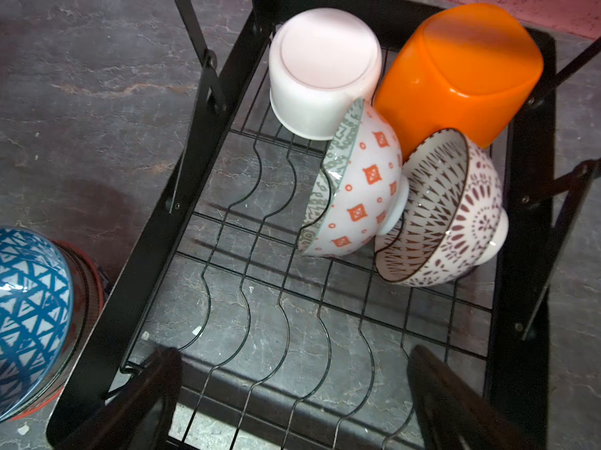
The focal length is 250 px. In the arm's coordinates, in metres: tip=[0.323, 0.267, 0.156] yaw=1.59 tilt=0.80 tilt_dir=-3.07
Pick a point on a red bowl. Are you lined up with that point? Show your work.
Red bowl: pixel (93, 280)
Spot straight below the gripper: (297, 332)
Gap right in the image ≈ -0.150 m
Gap up in the image ≈ 0.038 m
Image right, in the arm's axes = (cos(yaw), sin(yaw)) = (cos(1.59), sin(1.59)) = (-0.019, 1.000)
Image up, in the arm's axes = (-sin(yaw), cos(yaw)) = (-1.000, -0.019)
Move = gap right × image right + gap up × image up = -0.150 × (-0.019, 1.000) + 0.038 × (-1.000, -0.019) = (-0.035, -0.151) m
New position = tip + move = (0.323, 0.267) + (-0.035, -0.151) = (0.288, 0.116) m
Distance to move = √((-0.035)² + (-0.151)²) = 0.155 m
Lined up (within 0.02 m)? 0.155 ≥ 0.02, so no
